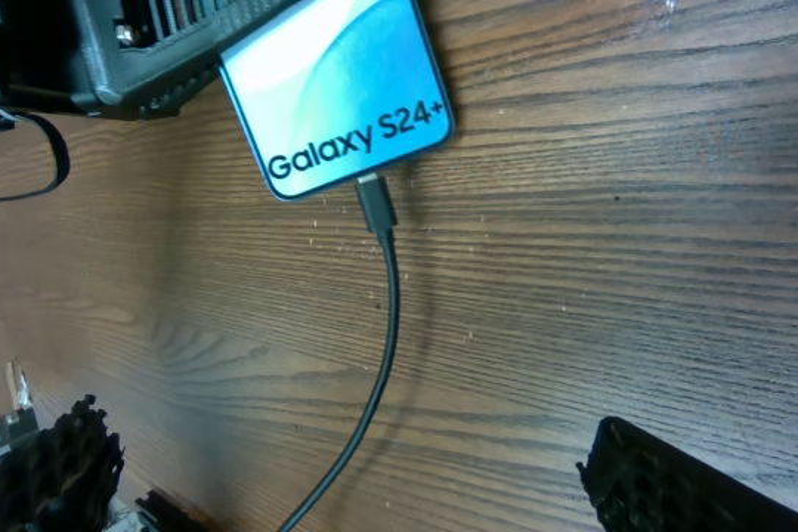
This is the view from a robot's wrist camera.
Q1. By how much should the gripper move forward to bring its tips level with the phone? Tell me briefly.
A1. 4.8 inches.

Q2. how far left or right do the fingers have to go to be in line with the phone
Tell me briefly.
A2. About 0.4 inches left.

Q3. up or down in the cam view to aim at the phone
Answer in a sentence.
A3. It's up.

